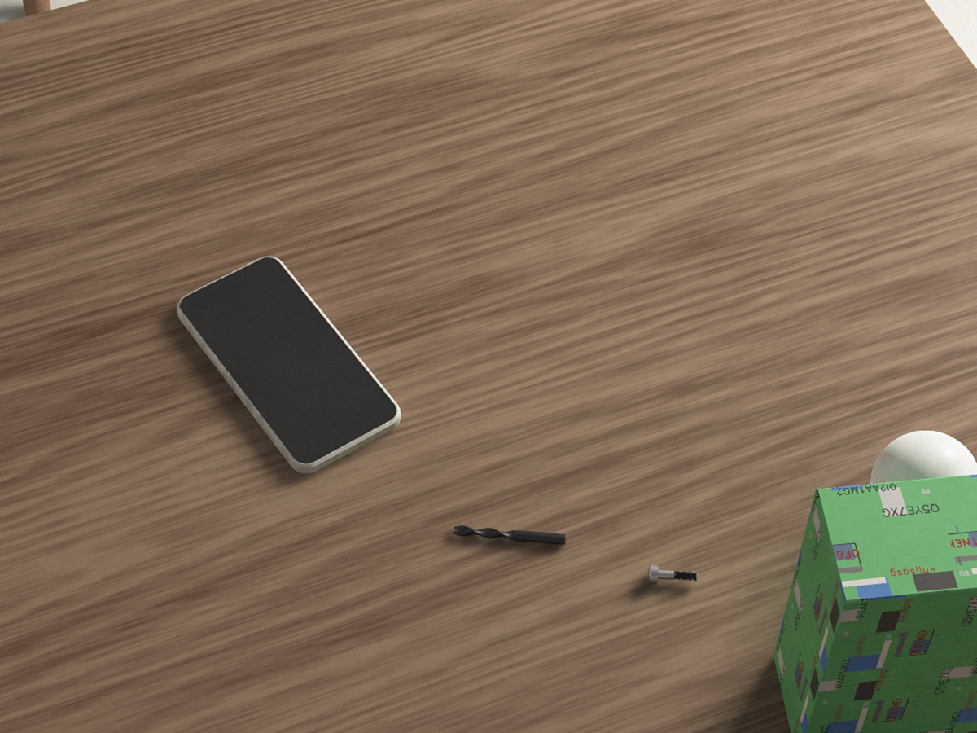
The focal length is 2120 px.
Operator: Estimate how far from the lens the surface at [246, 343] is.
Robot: 119.6 cm
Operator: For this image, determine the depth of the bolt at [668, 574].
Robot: 111.1 cm
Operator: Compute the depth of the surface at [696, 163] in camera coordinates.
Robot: 129.4 cm
